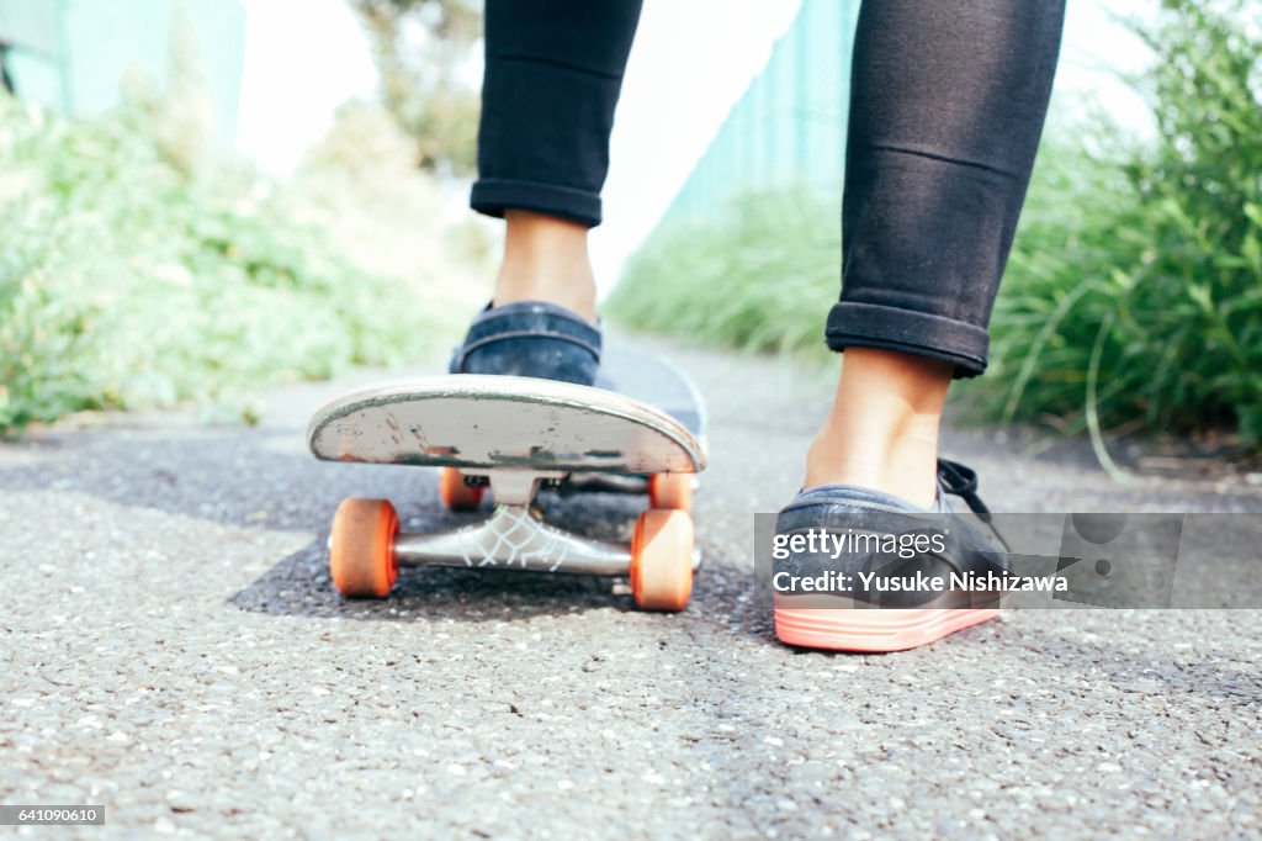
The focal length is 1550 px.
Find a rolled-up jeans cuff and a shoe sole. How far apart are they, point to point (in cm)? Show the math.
Rolled-up jeans cuff: pixel (908, 334), depth ~ 79.6 cm
Shoe sole: pixel (874, 628), depth ~ 81.0 cm
Offset in the image plane ~ 15.3 cm
Depth offset = 81.0 - 79.6 = 1.4 cm
Distance = sqrt(offset in the image plane**2 + depth offset**2) = sqrt(15.3**2 + 1.4**2) = 15.4 cm
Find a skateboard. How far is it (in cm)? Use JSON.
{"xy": [519, 466], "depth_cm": 86.3}
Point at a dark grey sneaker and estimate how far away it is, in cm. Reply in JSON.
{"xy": [881, 566], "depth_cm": 80.7}
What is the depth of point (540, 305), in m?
0.932
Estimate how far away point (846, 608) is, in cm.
80.9
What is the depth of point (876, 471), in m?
0.826
